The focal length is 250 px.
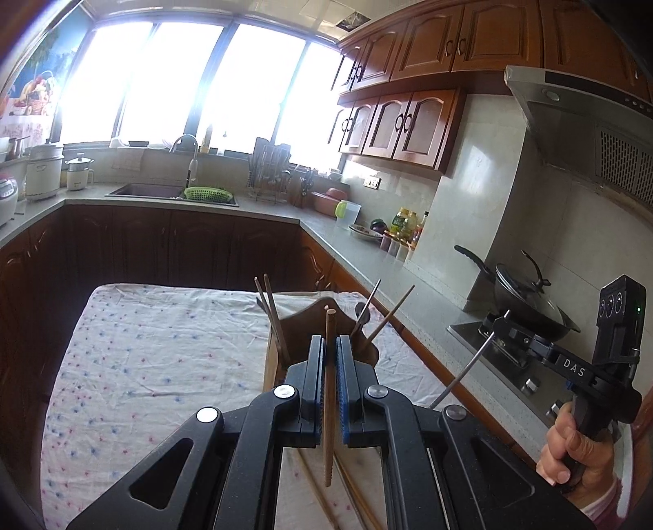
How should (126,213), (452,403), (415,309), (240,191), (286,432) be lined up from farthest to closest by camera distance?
1. (240,191)
2. (126,213)
3. (415,309)
4. (452,403)
5. (286,432)

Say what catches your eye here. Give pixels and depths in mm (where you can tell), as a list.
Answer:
- wooden chopstick (328, 391)
- grey rod (469, 367)
- white flowered cloth (155, 358): 346 mm
- sink (163, 191): 1250 mm
- wooden utensil holder (322, 326)
- stove (509, 362): 542 mm

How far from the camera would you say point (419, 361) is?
57.6 centimetres

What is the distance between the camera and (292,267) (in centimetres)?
142.0

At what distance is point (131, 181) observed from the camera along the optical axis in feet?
4.003

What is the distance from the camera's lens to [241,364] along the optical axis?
0.419 metres

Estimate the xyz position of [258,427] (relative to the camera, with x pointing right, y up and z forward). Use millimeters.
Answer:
(-21, -43, 62)

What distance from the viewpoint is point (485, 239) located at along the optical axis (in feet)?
2.539

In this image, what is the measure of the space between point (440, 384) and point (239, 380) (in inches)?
17.35

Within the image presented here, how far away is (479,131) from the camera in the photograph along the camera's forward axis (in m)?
0.751

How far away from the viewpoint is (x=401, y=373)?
52.3cm

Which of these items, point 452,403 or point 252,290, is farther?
point 252,290

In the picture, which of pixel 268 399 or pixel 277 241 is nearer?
pixel 268 399

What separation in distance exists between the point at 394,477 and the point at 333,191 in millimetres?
1856

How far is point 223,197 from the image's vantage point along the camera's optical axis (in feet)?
4.155

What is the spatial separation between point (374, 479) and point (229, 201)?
1.439 m

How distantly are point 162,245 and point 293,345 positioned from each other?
116.8 centimetres

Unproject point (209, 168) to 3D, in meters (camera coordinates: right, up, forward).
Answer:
(-0.834, 0.762, 1.457)
